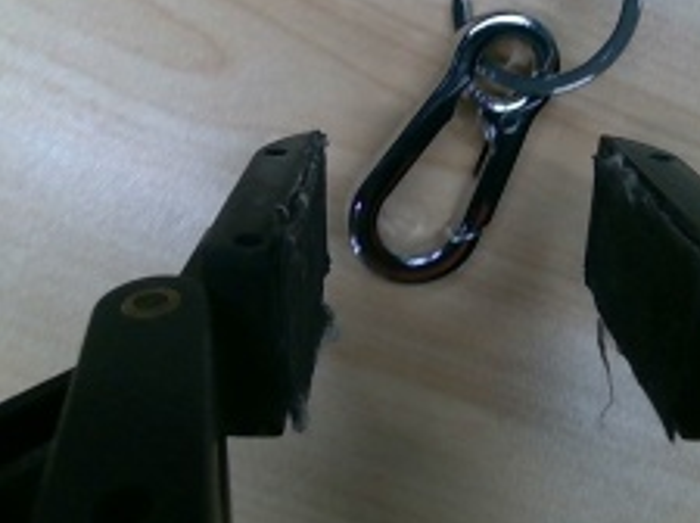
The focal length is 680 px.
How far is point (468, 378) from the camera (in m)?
0.124
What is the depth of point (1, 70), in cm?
11.6
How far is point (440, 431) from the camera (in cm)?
12.5
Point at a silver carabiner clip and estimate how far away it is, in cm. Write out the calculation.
Pixel: (508, 110)
Edge pixels: (382, 271), (540, 25)
Size in pixels = sqrt((540 - 382)**2 + (271 - 25)**2) = 292 px
Physical size ~ 5.0 cm
Distance from the camera = focal length * physical size / size in pixels = 680 * 5.0 / 292 = 11.6 cm
